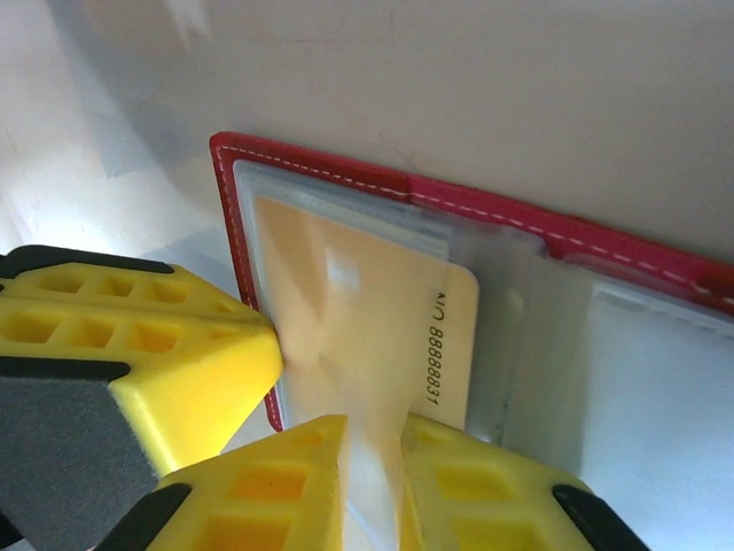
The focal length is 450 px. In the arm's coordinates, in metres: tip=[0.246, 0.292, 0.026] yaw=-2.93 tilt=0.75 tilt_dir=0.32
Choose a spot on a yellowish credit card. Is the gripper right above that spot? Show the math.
Yellowish credit card: pixel (356, 309)
Where the gripper would land: (384, 425)
Offset right in the image ≈ -0.009 m
Offset up in the image ≈ 0.026 m
Image right, in the arm's axes = (cos(yaw), sin(yaw)) = (cos(-2.93), sin(-2.93)) = (-0.978, -0.210)
Image up, in the arm's axes = (-sin(yaw), cos(yaw)) = (0.210, -0.978)
Move = offset right * image right + offset up * image up = -0.009 * (-0.978, -0.210) + 0.026 * (0.210, -0.978) = (0.014, -0.024) m
Goal = tip + move = (0.246, 0.292) + (0.014, -0.024) = (0.260, 0.268) m
Length of the move = sqrt(0.014^2 + (-0.024)^2) = 0.028 m
Lined up (within 0.02 m)? 0.028 >= 0.02, so no
